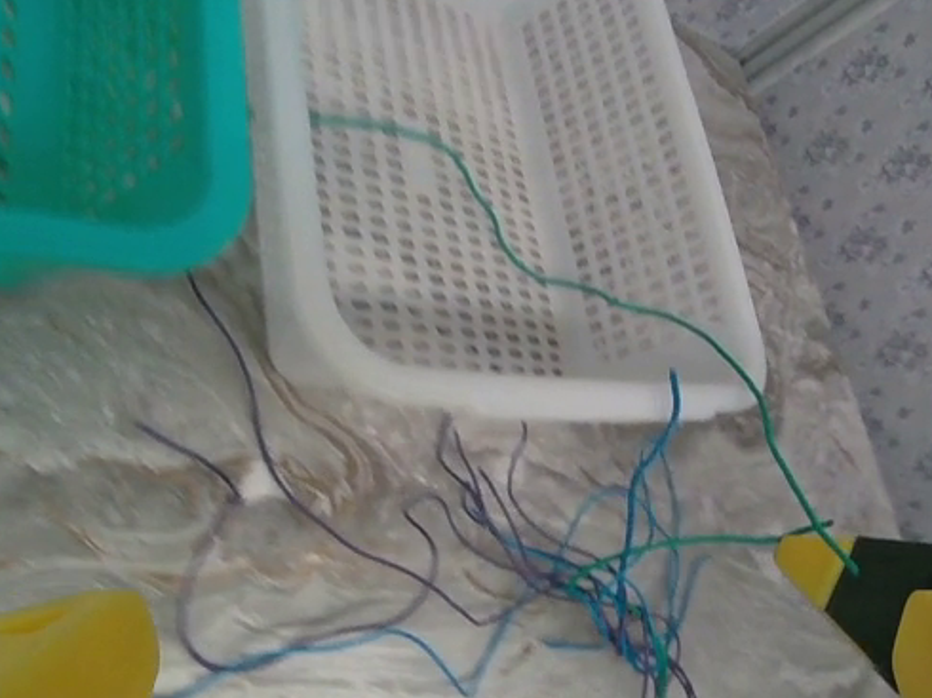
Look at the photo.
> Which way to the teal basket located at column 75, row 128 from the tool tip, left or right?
Left, that's it.
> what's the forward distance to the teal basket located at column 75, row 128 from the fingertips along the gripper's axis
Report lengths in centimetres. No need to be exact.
It's 22 cm.
